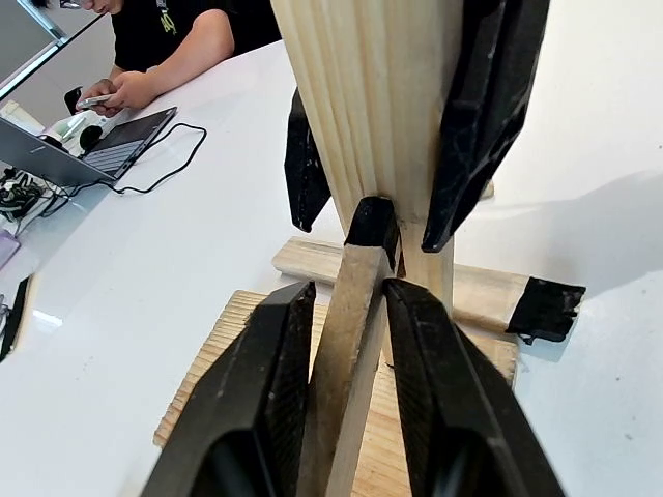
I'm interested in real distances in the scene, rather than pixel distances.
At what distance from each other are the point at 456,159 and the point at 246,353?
7.4cm

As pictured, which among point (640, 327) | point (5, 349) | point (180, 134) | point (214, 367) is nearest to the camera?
point (214, 367)

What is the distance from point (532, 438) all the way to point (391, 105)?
8.5 centimetres

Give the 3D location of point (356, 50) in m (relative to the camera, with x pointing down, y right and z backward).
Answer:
(-0.058, 0.004, -0.083)

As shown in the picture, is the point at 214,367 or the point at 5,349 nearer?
the point at 214,367

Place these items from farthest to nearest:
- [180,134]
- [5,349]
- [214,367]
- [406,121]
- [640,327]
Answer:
[180,134], [5,349], [640,327], [406,121], [214,367]

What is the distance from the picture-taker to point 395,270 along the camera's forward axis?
11.4 cm

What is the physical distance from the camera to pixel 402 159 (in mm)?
100

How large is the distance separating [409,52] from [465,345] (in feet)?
0.23

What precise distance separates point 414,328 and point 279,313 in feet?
0.10

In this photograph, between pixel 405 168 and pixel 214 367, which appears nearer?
pixel 214 367

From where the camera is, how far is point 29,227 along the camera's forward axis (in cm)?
72.3

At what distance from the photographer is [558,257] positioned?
0.21 meters

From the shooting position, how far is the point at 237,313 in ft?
0.89

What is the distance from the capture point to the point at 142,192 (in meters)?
0.56

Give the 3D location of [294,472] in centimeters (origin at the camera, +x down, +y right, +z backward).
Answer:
(4.4, -1.0, -6.7)

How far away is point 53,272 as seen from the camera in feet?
1.73

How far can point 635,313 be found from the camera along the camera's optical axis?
7.08 inches

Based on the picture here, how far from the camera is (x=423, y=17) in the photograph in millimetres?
72

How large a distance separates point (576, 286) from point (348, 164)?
16.8cm

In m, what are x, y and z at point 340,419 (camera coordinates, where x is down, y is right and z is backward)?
(0.037, 0.000, -0.077)

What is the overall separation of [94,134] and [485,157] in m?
1.07
